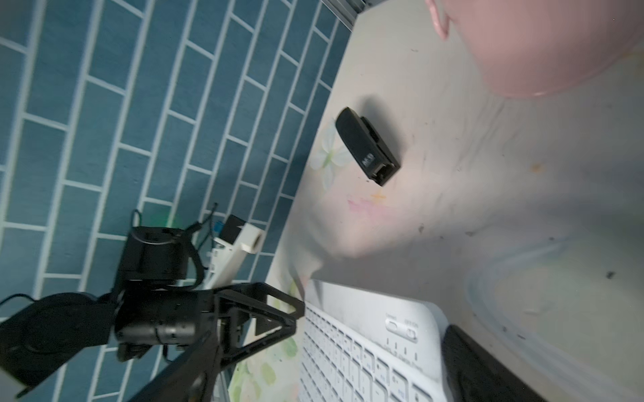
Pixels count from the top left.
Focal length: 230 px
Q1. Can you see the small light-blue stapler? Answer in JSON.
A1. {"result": false}

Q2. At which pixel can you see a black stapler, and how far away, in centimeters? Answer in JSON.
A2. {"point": [366, 150], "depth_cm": 24.6}

